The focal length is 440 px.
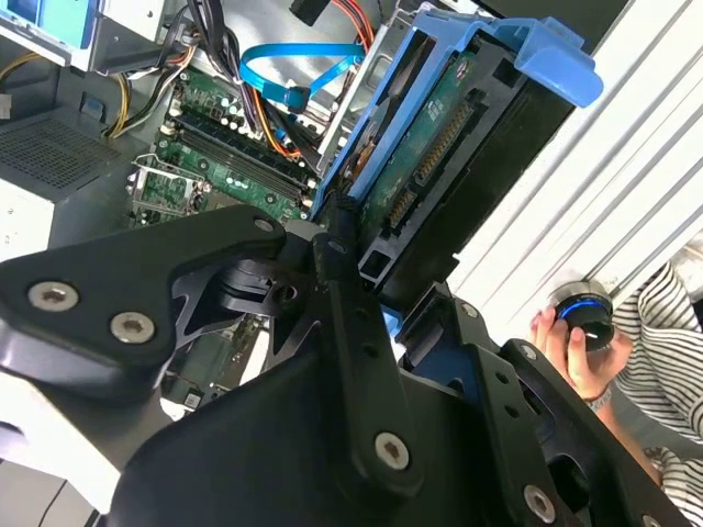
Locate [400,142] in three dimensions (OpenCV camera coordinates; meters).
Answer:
(0.017, -0.039, 0.143)

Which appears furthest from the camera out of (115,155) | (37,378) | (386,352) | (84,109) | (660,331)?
(660,331)

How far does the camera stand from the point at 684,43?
0.373m

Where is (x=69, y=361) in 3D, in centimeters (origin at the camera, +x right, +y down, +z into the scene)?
(-3.9, 1.4, 6.0)

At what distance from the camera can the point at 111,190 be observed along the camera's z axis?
0.404 metres

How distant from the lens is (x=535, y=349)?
0.122m

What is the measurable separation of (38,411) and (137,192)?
42.0cm

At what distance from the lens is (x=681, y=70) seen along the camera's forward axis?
0.382 metres

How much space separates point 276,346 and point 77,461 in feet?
0.163

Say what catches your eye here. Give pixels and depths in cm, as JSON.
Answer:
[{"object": "disk", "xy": [439, 165], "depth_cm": 11.6}]

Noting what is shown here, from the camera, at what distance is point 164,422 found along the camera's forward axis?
0.067 m

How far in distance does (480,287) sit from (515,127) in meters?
0.425

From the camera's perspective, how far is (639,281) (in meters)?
0.490

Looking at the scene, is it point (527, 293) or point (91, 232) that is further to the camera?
point (527, 293)

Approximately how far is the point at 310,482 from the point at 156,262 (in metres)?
0.048

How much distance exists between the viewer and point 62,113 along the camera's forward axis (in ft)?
1.363

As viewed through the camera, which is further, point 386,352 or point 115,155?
point 115,155

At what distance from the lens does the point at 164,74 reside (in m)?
0.395
